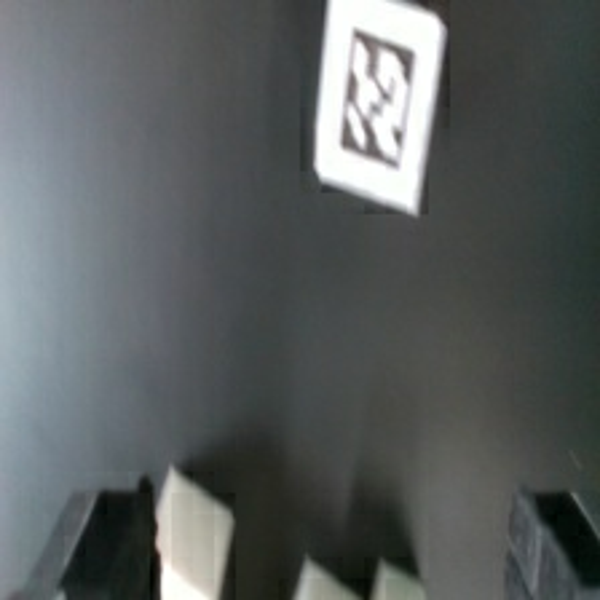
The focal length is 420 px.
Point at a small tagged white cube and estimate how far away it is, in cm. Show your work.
Position in the image: (381, 60)
Edge pixels: (320, 95), (432, 110)
Size in pixels = √((432 − 320)² + (110 − 95)²) = 113 px
Real size ≈ 3.3 cm
Distance = focal length × real size ÷ size in pixels = 420 × 3.3 ÷ 113 = 12.3 cm
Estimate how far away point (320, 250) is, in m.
0.167
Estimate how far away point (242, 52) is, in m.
0.151
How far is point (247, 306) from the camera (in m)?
0.174
